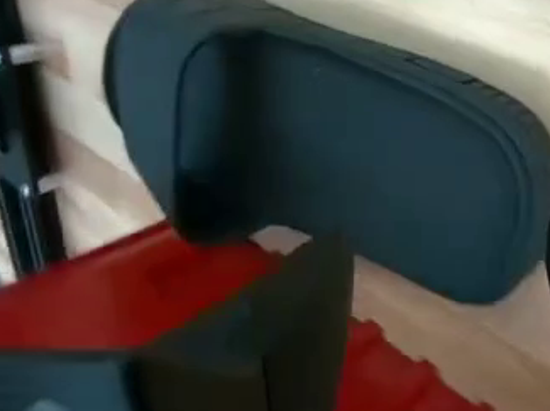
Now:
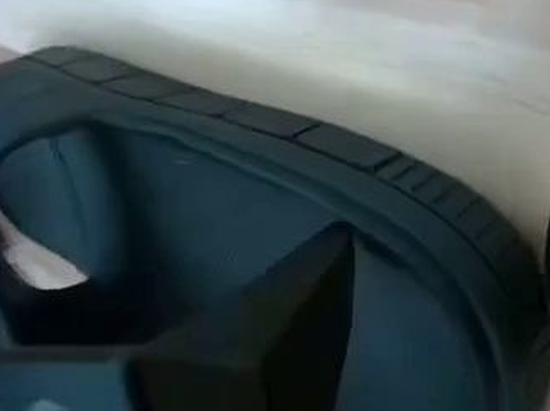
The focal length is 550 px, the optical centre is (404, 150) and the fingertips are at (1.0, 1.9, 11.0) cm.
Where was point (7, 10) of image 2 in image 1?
out of view
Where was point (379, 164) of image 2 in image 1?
[468, 81]
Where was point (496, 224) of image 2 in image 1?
[537, 124]
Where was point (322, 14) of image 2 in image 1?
out of view
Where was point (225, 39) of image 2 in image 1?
out of view
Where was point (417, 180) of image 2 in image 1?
[492, 92]
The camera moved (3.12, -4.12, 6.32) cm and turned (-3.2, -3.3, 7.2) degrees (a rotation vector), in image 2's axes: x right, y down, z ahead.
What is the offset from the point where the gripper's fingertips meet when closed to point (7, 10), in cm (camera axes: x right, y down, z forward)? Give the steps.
Same point in image 1: out of view, so can't triangulate
Depth by eye ≈ 20.8 cm
Right of the camera ≈ -15.2 cm
Down from the camera ≈ -5.4 cm
Offset = (right, down, depth) - fingertips = (-15.2, -5.4, 20.8) - (1.0, 1.9, 11.0) = (-16.2, -7.3, 9.8) cm
Between the fingers? no
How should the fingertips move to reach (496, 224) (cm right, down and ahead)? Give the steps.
Same point in image 1: (537, 124)
Lens distortion: small
Corrected for the turn = (537, 124) rotated by (3.2, 3.3, -7.2) degrees = (565, 74)
Shift in y = 74 - 224 = -150 px
Pixels from centre = 74 - 150 = -76 px
Depth = (focal length * move down - pixels from centre * move ahead) / shift = (550 * (-4.12) - (-76) * 6.32) / (-150) = (-2266 - (-480.32)) / (-150) = -1785.68 / (-150) = 11.9 cm
Right of the camera = (x - centre x) * depth / focal length = (496 - 404) * 11.9 / 550 = 2.0 cm
Down from the camera = (y - centre y) * depth / focal length = (224 - 150) * 11.9 / 550 = 1.6 cm
Offset = (right, down, depth) - fingertips = (2.0, 1.6, 11.9) - (1.0, 1.9, 11.0) = (1.0, -0.3, 0.9) cm
Between the fingers? maybe
